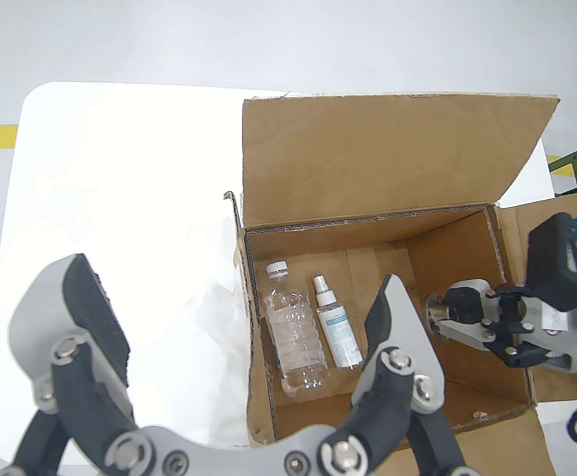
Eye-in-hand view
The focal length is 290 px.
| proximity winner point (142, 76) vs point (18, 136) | point (18, 136) |
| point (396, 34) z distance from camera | 155 centimetres |
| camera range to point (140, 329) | 38 centimetres |
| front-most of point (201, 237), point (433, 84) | point (201, 237) |
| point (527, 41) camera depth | 183 centimetres |
